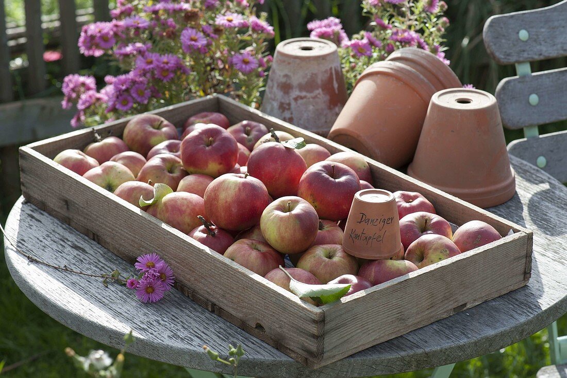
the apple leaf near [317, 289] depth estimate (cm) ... 96.7
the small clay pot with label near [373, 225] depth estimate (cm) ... 105.8
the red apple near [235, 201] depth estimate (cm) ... 111.6
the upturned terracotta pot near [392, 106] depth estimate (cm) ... 135.2
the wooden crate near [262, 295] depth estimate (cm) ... 101.9
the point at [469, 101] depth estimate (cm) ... 130.1
